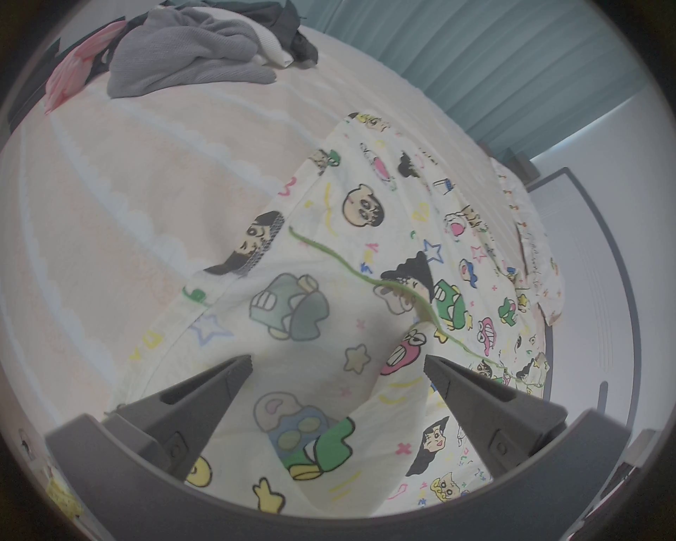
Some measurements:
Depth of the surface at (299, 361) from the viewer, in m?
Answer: It's about 0.096 metres away.
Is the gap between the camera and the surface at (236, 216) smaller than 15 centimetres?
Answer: Yes.
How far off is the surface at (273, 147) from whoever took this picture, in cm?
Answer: Roughly 13.0 centimetres.
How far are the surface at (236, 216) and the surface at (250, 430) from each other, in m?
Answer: Just about 0.125 metres.
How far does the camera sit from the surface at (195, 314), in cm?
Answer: It's about 7.9 centimetres away.
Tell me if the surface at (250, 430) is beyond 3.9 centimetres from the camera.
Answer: Yes.
